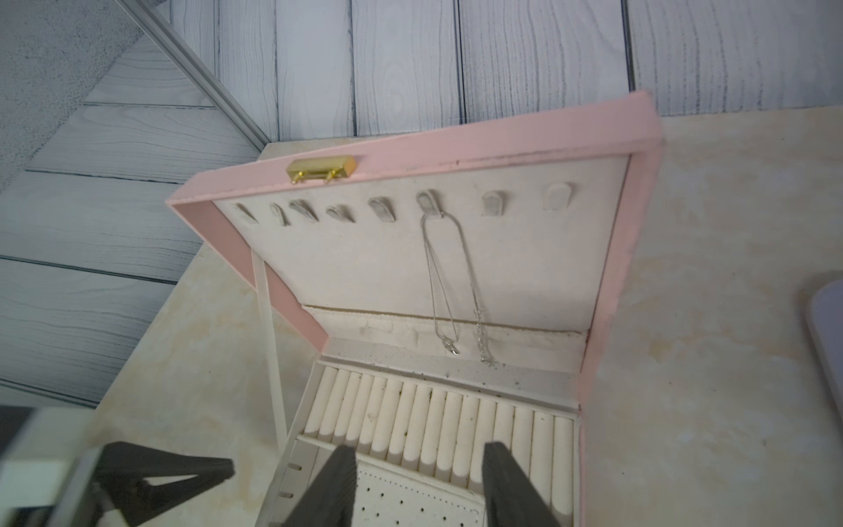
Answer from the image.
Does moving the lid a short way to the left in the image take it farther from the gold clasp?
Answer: no
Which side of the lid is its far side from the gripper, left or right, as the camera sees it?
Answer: right
